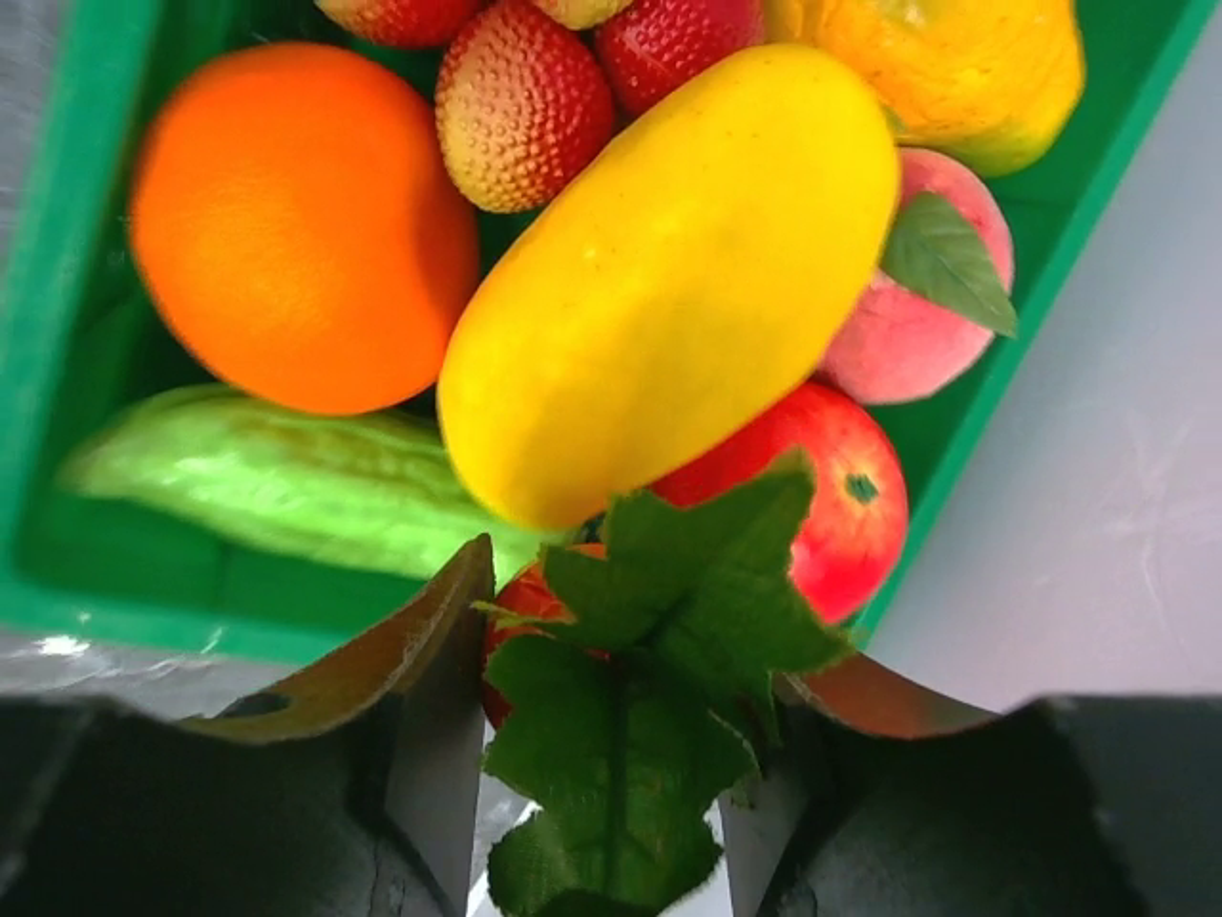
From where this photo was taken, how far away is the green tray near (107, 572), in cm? 16.0 centimeters
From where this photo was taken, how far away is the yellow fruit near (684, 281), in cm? 13.0 centimeters
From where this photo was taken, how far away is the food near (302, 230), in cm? 13.5 centimeters
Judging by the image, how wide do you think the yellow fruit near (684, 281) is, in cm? 5.9 centimeters
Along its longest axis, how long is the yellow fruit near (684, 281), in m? 0.112 meters
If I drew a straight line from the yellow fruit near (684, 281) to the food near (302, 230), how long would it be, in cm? 7.0 centimeters
